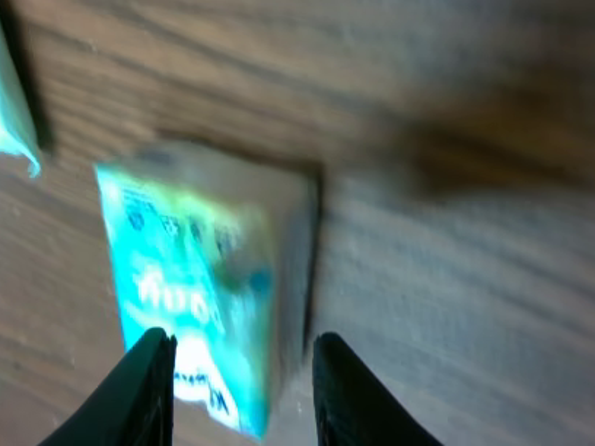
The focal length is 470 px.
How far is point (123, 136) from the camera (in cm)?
14.1
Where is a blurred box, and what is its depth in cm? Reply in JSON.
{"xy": [207, 279], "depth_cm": 10.9}
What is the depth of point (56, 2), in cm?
13.2
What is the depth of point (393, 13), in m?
0.10
